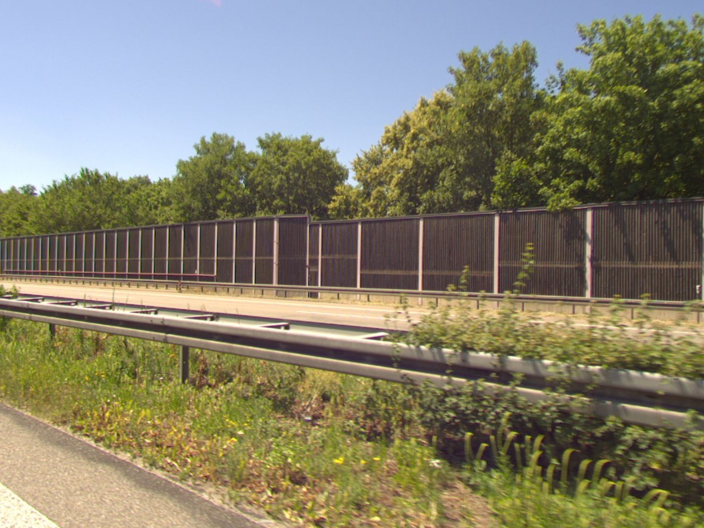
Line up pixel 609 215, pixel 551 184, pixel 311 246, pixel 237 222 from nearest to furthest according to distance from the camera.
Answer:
pixel 609 215 < pixel 551 184 < pixel 311 246 < pixel 237 222

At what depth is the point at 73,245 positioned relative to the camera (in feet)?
169

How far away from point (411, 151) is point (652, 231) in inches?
458

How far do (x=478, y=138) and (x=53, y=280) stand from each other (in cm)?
4260

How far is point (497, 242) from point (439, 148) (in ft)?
17.6

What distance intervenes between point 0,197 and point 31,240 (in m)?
22.9

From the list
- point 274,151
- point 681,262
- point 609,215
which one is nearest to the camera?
point 681,262

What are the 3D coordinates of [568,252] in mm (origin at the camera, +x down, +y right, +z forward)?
(-460, 8962, 23558)

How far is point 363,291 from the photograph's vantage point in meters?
27.8

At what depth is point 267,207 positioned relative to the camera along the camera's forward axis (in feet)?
131

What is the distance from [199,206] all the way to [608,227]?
26829 mm

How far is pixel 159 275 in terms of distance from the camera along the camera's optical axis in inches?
1656

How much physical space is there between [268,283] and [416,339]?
2364 centimetres

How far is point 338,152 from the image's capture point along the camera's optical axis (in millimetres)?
43002

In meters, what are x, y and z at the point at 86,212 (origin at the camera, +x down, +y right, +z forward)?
(-5.50, -29.19, 59.91)

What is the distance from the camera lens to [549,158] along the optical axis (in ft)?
83.3

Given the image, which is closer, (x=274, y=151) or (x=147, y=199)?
(x=274, y=151)

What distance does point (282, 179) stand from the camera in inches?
1552

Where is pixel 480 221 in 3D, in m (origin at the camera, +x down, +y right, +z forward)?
(-1.89, 5.93, 26.07)

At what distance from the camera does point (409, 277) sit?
2864 cm

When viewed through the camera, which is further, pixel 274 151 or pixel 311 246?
pixel 274 151

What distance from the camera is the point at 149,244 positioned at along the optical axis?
43.0m

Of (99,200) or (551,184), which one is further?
(99,200)
